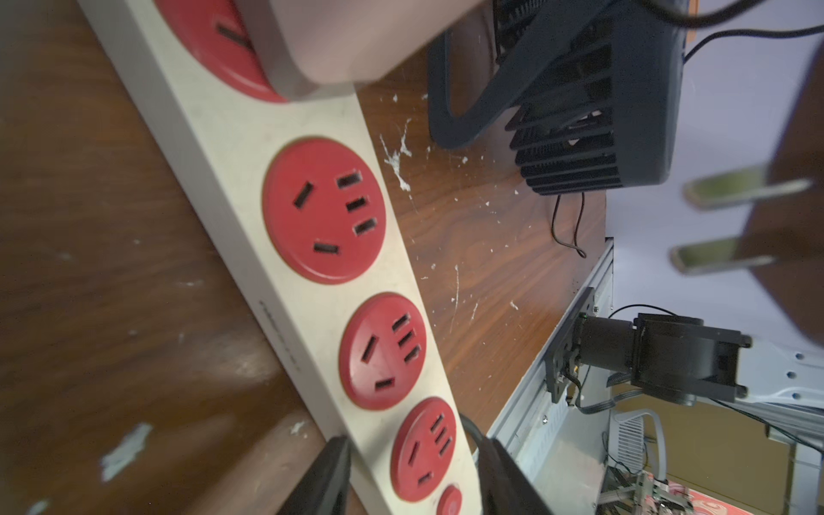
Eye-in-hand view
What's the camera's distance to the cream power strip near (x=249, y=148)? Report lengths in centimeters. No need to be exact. 7
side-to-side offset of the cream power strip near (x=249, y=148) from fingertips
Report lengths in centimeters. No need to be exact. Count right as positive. -4
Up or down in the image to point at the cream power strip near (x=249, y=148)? up
